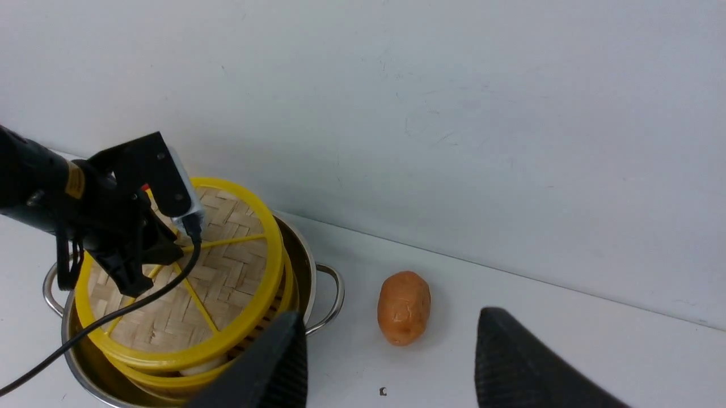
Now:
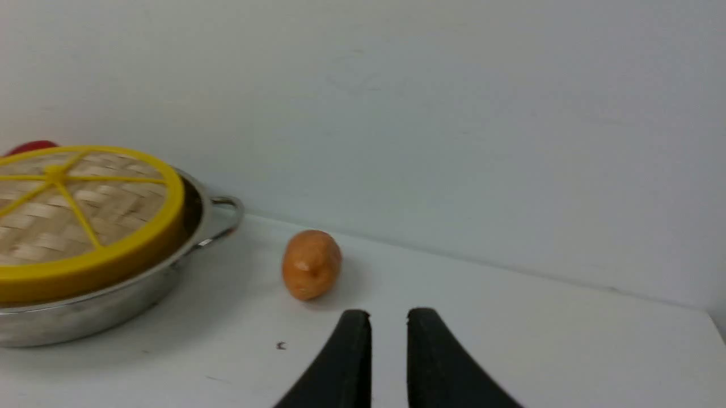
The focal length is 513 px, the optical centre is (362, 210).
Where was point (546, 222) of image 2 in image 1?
[625, 268]
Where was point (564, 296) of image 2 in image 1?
[635, 332]
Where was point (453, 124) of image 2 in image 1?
[536, 189]
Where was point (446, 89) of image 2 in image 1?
[530, 164]
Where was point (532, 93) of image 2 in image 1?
[619, 175]
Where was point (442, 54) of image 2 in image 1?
[527, 137]
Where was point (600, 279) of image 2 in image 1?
[676, 312]
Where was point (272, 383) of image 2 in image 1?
out of view
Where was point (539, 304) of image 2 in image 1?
[609, 343]
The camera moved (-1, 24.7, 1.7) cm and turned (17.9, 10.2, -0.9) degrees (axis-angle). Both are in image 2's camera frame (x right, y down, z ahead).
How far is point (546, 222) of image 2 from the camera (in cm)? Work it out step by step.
Match in image 1: (625, 268)
Lens distortion: small
Corrected for the turn = (625, 268) rotated by (-17.9, -10.2, 0.9) degrees = (533, 435)
Shift in y = 435 - 222 = 213 px
Pixels from centre = 435 - 210 = 225 px
Depth = (focal length × move down - pixels from centre × move ahead) / shift = (513 × 24.7 - 225 × 1.7) / 213 = (12671.1 - 382.5) / 213 = 12288.6 / 213 = 57.7 cm
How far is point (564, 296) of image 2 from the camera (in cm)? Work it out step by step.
Match in image 1: (635, 332)
Lens distortion: small
Corrected for the turn = (635, 332) rotated by (-17.9, -10.2, 0.9) degrees = (550, 507)
Shift in y = 507 - 296 = 211 px
Pixels from centre = 507 - 210 = 297 px
Depth = (focal length × move down - pixels from centre × move ahead) / shift = (513 × 24.7 - 297 × 1.7) / 211 = (12671.1 - 504.9) / 211 = 12166.2 / 211 = 57.7 cm
